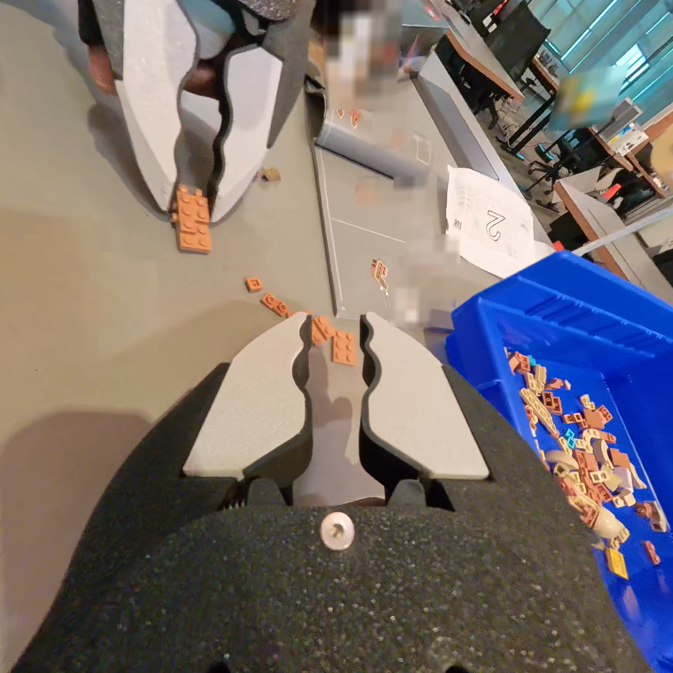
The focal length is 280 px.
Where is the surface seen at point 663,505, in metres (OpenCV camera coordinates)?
(0.333, 0.172, 0.288)

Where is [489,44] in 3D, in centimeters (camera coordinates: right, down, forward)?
(132.7, -253.8, 245.5)

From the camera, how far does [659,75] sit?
4168mm

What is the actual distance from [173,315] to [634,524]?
1.370 feet

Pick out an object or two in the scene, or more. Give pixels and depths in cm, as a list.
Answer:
- blue bin (546, 327): 23.9 cm
- grey table (109, 291): 14.0 cm

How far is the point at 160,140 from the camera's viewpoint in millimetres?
139

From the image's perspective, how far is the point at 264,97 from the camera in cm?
15.4

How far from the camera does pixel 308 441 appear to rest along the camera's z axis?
7.3 centimetres

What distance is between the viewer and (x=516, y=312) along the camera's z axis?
0.22 m

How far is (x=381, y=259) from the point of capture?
0.813 feet

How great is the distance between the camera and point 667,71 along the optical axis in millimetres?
4110

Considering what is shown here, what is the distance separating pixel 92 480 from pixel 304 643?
11.6cm

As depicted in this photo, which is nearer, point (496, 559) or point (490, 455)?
point (496, 559)

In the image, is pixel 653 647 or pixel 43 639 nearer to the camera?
pixel 43 639

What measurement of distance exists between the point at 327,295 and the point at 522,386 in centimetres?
20.5

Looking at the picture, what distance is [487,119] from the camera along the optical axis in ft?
13.66

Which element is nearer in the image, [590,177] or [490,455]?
[490,455]

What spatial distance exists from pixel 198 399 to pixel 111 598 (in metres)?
0.04
